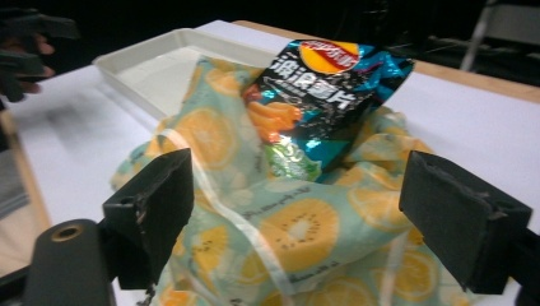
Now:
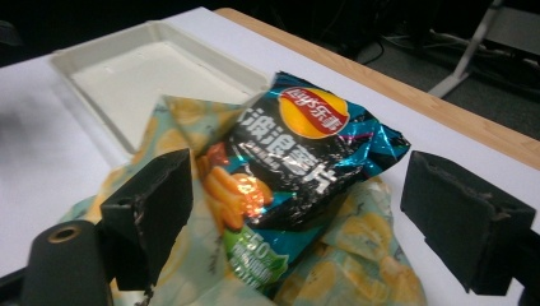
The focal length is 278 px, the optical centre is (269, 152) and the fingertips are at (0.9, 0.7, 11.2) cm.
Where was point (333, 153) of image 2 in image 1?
[349, 82]
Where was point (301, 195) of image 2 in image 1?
[326, 112]
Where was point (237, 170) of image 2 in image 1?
[270, 100]
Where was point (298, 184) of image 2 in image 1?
[323, 105]
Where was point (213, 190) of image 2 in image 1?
[251, 119]
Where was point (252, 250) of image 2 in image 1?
[290, 156]
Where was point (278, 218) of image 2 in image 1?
[309, 130]
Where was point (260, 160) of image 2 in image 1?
[289, 91]
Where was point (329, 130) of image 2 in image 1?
[344, 66]
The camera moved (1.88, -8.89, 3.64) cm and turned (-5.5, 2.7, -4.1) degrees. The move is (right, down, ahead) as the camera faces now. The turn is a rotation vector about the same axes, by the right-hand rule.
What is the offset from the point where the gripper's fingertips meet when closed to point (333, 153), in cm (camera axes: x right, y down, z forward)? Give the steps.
Same point in image 1: (349, 82)
Lens distortion: small
With the camera's turn undone = (349, 82) rotated by (5.5, -2.7, 4.1) degrees = (343, 60)
Shift in y = 60 - 153 = -93 px
Pixels from centre = 60 - 152 = -92 px
Depth = (focal length * move down - pixels from centre * move ahead) / shift = (278 * (-8.89) - (-92) * 3.64) / (-93) = (-2471.42 - (-334.88)) / (-93) = -2136.54 / (-93) = 23.0 cm
Right of the camera = (x - centre x) * depth / focal length = (333 - 269) * 23.0 / 278 = 5.3 cm
Down from the camera = (y - centre y) * depth / focal length = (153 - 152) * 23.0 / 278 = 0.1 cm
From the fingertips = (right, down, depth) - fingertips = (5.3, 0.1, 23.0) - (0.9, 0.7, 11.2) = (4.4, -0.6, 11.8) cm
Is that point where the fingertips would close? no
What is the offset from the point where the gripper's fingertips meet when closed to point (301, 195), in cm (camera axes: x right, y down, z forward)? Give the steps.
Same point in image 1: (326, 112)
Lens distortion: small
With the camera's turn undone = (326, 112) rotated by (5.5, -2.7, 4.1) degrees = (317, 89)
Shift in y = 89 - 195 = -106 px
Pixels from centre = 89 - 152 = -63 px
Depth = (focal length * move down - pixels from centre * move ahead) / shift = (278 * (-8.89) - (-63) * 3.64) / (-106) = (-2471.42 - (-229.32)) / (-106) = -2242.1 / (-106) = 21.2 cm
Right of the camera = (x - centre x) * depth / focal length = (301 - 269) * 21.2 / 278 = 2.4 cm
Down from the camera = (y - centre y) * depth / focal length = (195 - 152) * 21.2 / 278 = 3.3 cm
From the fingertips = (right, down, depth) - fingertips = (2.4, 3.3, 21.2) - (0.9, 0.7, 11.2) = (1.5, 2.6, 10.0) cm
Is that point where the fingertips would close? no
